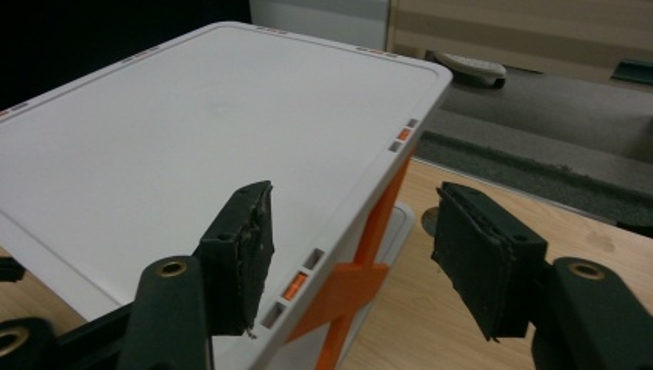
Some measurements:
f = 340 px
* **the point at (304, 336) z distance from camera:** 27 centimetres
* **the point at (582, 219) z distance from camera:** 36 centimetres
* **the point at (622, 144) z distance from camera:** 141 centimetres
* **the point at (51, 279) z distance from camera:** 13 centimetres
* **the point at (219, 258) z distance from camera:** 7 centimetres
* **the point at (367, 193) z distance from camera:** 16 centimetres
